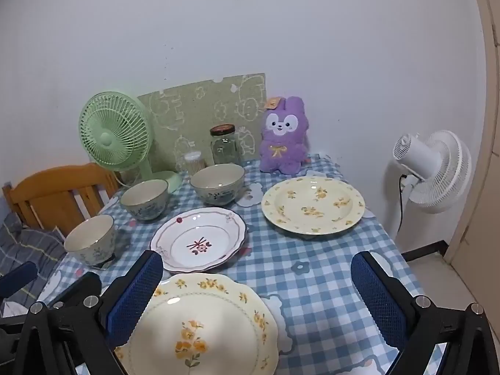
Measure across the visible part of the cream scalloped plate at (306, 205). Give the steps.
Real size: about 20.3 cm
Edge pixels: (261, 205), (365, 205)
Size in pixels = 365 - 261 = 104 px
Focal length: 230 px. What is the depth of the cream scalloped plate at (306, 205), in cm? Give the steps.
Depth = focal length * real size / size in pixels = 230 * 20.3 / 104 = 44.9 cm
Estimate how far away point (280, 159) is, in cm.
60.5
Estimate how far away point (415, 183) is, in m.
0.609
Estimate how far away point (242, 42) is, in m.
0.558
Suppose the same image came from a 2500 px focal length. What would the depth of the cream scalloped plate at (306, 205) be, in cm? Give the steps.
Depth = focal length * real size / size in pixels = 2500 * 20.3 / 104 = 488.0 cm
